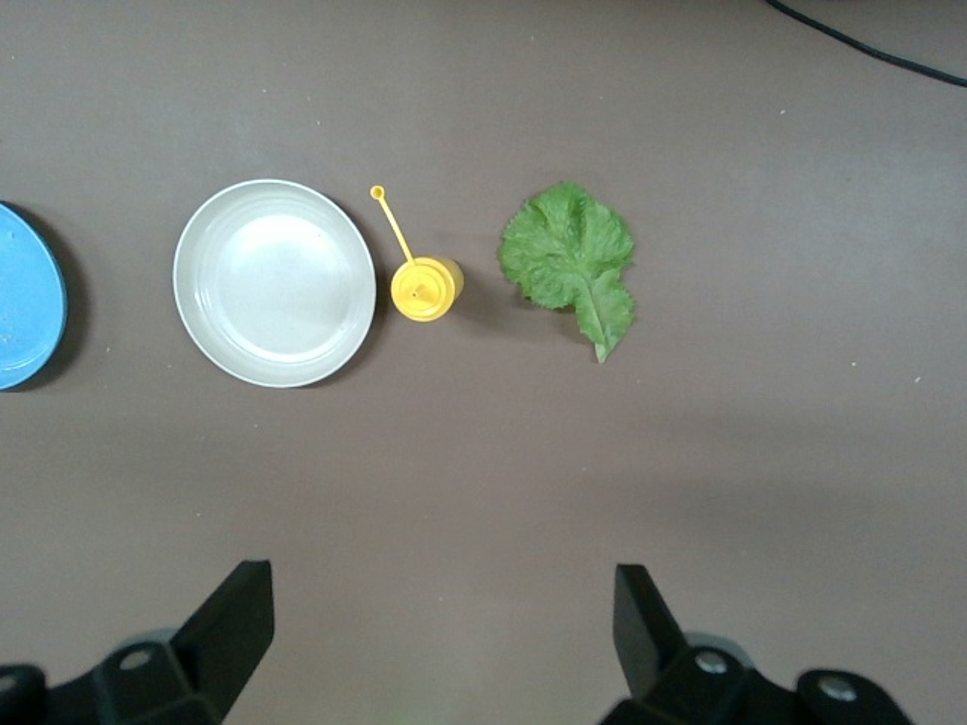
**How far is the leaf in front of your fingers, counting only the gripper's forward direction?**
15.8 inches

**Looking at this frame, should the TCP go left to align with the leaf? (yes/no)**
no

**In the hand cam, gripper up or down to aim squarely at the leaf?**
up

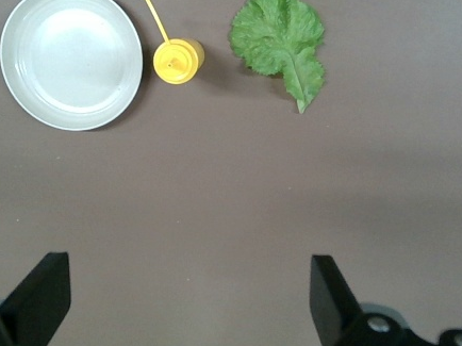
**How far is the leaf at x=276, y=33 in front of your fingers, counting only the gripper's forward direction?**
15.8 inches

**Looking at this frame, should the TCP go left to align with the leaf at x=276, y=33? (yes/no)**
no

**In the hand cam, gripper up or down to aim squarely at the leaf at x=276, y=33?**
up

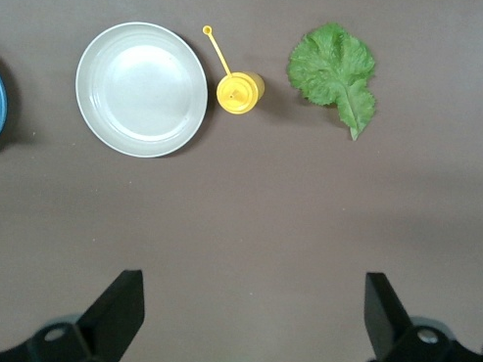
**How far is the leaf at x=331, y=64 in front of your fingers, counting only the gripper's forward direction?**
15.8 inches

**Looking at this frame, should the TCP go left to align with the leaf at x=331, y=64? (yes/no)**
no

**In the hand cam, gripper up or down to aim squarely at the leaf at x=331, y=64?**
up

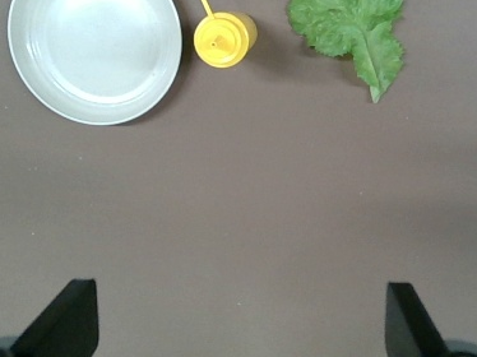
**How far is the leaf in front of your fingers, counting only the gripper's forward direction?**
15.4 inches

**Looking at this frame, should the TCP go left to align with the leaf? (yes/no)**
no

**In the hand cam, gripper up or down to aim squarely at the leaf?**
up

